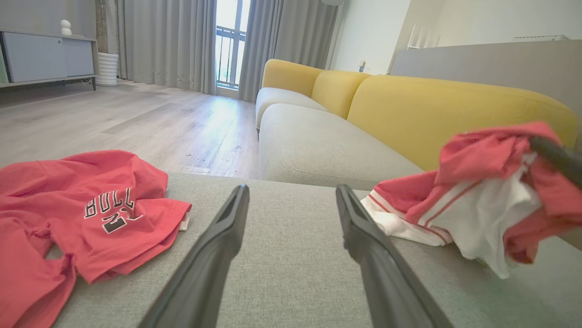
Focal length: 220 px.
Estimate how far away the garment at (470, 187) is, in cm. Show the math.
Real size ≈ 13.9 cm
Edges: (445, 146), (516, 261)
Size in pixels = √((516 − 445)² + (261 − 146)²) = 135 px
Distance = focal length × real size ÷ size in pixels = 220 × 13.9 ÷ 135 = 22.7 cm
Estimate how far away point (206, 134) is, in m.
1.701
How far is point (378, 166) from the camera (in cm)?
68.9
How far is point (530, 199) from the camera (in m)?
0.183
